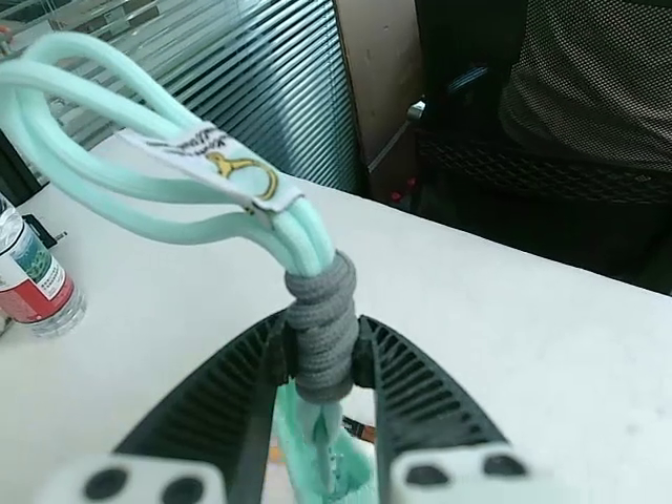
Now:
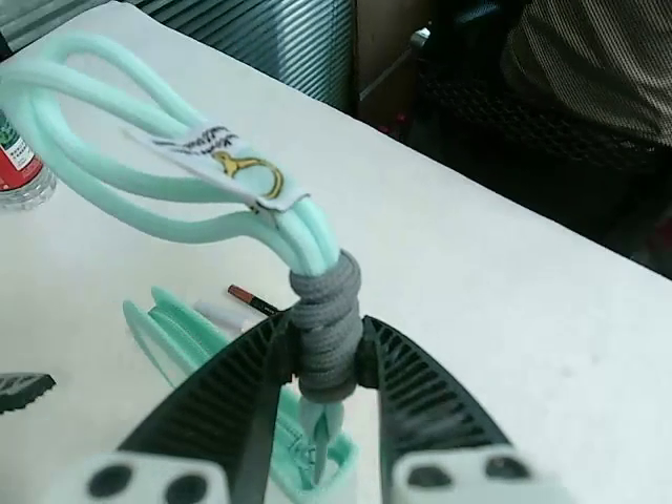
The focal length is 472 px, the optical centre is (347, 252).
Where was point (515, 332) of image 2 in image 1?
[564, 394]
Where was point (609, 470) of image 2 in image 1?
out of view
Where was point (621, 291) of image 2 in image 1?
[669, 332]
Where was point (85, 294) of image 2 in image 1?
[120, 414]
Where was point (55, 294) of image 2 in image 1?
[91, 418]
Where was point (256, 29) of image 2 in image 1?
[261, 128]
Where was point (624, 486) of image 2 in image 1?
out of view
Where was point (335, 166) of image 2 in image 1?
[351, 246]
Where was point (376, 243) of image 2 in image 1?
[402, 318]
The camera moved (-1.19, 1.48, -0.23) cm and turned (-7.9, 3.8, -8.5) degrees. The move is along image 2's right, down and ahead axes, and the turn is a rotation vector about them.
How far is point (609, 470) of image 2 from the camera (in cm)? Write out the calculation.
Same point in image 1: out of view, so can't triangulate
Estimated depth: about 38.4 cm
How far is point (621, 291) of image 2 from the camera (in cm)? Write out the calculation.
Same point in image 1: (669, 332)
Lens distortion: small
Corrected for the turn = (669, 332) rotated by (7.9, -3.8, 8.5) degrees = (610, 306)
Shift in y = 306 - 291 = 15 px
Pixels from centre = 306 - 252 = 54 px
Depth = (focal length * move down - pixels from centre * move ahead) / shift = (472 * 1.48 - 54 * (-0.23)) / 15 = (698.56 - (-12.42)) / 15 = 710.98 / 15 = 47.4 cm
